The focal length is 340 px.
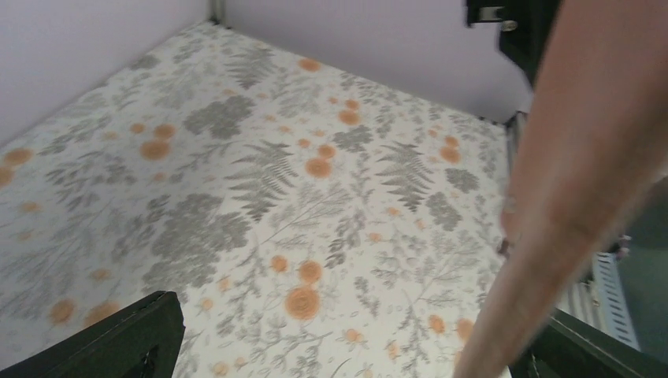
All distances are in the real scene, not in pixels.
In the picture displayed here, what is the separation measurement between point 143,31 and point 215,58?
127 mm

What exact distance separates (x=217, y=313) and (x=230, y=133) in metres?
0.286

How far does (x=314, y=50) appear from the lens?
0.796 m

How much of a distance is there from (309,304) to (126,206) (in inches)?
10.19

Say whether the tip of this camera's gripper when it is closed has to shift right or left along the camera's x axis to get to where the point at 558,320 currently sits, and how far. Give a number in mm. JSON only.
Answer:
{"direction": "right", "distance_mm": 47}

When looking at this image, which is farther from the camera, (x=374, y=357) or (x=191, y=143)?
(x=191, y=143)

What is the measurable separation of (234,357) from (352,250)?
187mm

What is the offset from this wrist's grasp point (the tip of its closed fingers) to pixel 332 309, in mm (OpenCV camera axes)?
(-6, 107, 299)

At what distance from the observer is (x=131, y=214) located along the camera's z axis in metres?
0.417

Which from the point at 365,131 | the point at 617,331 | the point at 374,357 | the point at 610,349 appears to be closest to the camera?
the point at 610,349

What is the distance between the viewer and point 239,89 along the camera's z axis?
615 mm

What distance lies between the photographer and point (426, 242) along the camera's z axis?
19.00 inches

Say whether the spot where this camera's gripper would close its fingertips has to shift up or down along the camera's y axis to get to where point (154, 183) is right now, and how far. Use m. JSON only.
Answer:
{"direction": "up", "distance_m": 0.040}

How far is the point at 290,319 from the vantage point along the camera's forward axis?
14.86 inches

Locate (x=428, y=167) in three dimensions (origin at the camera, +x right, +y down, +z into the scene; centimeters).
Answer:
(16.1, -3.6, 58.7)

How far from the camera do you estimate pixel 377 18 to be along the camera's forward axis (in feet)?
2.331

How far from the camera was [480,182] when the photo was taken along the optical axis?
58.9 cm

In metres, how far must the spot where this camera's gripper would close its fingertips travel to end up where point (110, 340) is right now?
0.055

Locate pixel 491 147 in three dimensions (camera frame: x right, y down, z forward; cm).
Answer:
(30.3, -7.9, 66.1)

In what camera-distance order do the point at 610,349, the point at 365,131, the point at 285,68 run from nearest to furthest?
the point at 610,349 < the point at 365,131 < the point at 285,68

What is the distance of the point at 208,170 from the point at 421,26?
0.518m

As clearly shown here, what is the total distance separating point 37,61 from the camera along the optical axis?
1.476 feet

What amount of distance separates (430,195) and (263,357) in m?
0.340

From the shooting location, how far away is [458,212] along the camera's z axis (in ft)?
1.746

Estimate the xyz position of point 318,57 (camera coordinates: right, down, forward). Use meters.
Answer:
(-0.040, -0.308, 0.806)

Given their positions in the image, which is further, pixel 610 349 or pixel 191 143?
pixel 191 143
